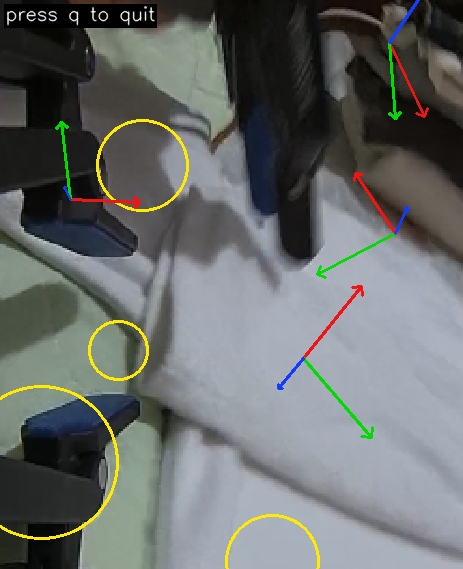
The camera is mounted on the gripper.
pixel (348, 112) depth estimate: 59.0 centimetres.
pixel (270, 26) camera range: 16.9 centimetres.
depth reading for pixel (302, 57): 17.2 centimetres.
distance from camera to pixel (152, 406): 17.8 centimetres.
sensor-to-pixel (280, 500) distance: 19.1 centimetres.
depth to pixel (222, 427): 18.4 centimetres.
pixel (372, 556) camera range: 19.5 centimetres.
